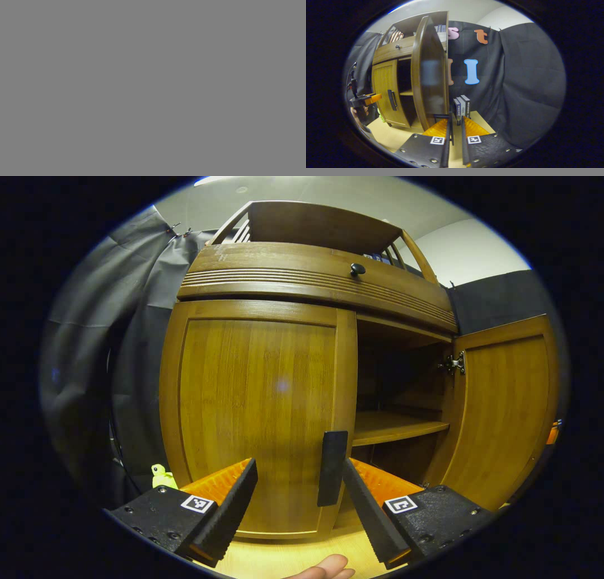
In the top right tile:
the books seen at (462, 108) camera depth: 52.3 cm.
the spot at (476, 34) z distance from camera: 77.7 cm.
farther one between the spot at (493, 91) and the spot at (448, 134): The spot at (493, 91).
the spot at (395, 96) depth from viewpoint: 33.9 cm.
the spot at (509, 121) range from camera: 72.3 cm.
